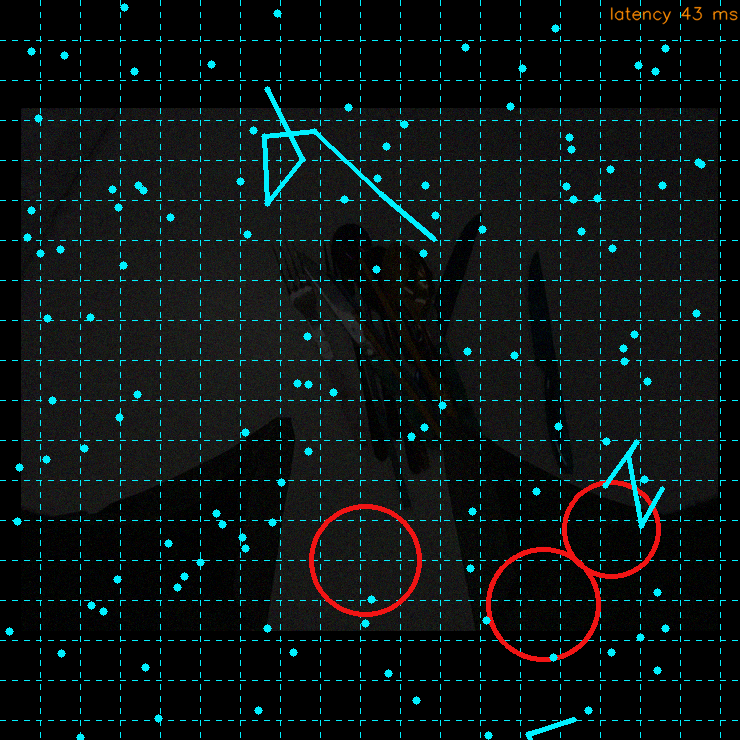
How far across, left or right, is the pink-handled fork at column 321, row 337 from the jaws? Left 0.043 m.
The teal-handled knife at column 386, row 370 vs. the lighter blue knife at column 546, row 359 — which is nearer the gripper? The teal-handled knife.
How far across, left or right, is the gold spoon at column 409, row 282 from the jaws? Right 0.038 m.
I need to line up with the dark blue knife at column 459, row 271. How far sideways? Right 0.090 m.
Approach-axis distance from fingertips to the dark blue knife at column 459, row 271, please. Approximately 0.264 m.
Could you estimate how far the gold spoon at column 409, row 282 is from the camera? Approximately 0.389 m.
